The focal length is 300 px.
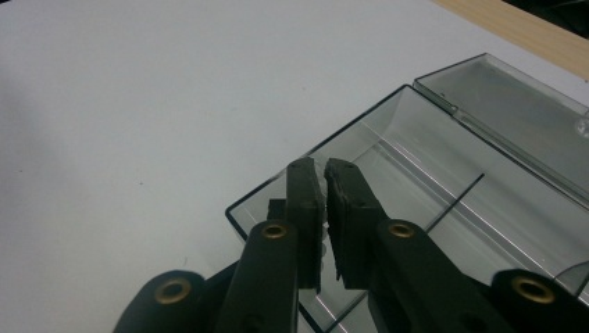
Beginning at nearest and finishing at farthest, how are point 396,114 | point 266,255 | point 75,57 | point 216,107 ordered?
point 266,255 < point 396,114 < point 216,107 < point 75,57

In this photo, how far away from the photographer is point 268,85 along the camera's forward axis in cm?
23.1

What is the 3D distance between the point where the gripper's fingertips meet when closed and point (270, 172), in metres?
0.080

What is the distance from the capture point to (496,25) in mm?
300

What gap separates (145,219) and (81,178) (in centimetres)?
5.5

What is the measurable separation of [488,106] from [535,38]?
14.5 cm

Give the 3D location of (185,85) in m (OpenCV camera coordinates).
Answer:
(-0.083, -0.063, 0.231)

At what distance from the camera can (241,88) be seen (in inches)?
9.02

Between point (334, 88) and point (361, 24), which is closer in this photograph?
point (334, 88)

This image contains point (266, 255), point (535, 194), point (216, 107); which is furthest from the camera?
point (216, 107)

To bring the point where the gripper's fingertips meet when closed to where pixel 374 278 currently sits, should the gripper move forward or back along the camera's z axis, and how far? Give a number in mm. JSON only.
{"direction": "back", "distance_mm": 39}

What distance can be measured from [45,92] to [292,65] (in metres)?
0.190

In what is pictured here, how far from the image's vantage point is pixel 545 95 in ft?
0.735

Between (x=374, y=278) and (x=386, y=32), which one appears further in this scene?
(x=386, y=32)

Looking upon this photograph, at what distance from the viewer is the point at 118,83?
0.232 meters

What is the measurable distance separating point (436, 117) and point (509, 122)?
0.274 feet

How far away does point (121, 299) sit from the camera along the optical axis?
5.89 inches

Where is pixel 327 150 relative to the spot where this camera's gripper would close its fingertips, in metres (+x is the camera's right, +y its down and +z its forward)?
(0.008, -0.016, 0.038)

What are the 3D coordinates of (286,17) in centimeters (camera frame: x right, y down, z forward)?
(-0.6, -14.0, 27.9)

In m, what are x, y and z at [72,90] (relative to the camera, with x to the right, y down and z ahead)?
(-0.168, -0.058, 0.228)

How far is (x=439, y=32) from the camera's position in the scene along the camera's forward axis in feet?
0.877

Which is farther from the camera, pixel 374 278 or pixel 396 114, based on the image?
pixel 396 114

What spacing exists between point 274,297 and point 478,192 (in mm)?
164

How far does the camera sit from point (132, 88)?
230 millimetres

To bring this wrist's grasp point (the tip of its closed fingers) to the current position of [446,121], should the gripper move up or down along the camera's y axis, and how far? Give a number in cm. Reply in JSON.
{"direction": "up", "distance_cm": 3.3}

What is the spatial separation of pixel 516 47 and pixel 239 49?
23.6 cm

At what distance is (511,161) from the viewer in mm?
147
